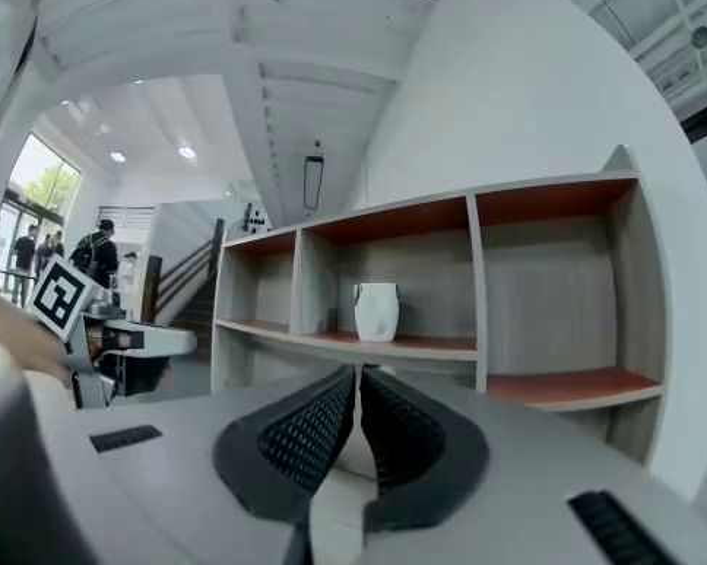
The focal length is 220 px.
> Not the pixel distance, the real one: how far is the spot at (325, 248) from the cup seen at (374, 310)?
0.20 meters
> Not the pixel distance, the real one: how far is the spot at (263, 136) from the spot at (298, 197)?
1.42 meters
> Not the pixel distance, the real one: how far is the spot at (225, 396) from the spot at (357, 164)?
2.89 meters
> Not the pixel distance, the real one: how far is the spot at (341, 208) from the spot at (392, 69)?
2.55 meters
